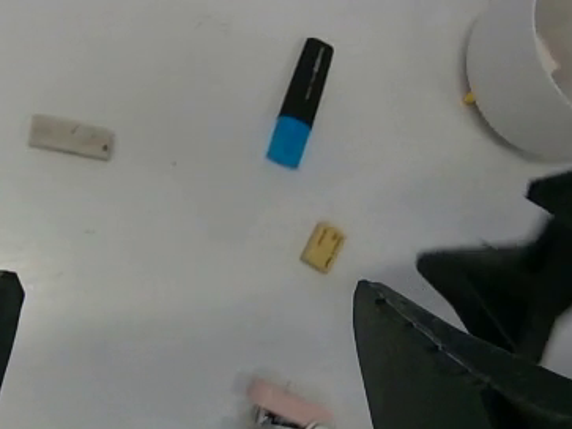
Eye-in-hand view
[request] Is it the spot at pixel <558, 231> or the spot at pixel <424, 335> that's farther from the camera?
[reply] the spot at pixel <558, 231>
[request] Is it the spot at pixel <361, 71> or the spot at pixel <218, 407> that's farther from the camera?
[reply] the spot at pixel <361, 71>
[request] Is it the spot at pixel <531, 174> or the spot at pixel <289, 65> that's farther from the camera?
[reply] the spot at pixel <531, 174>
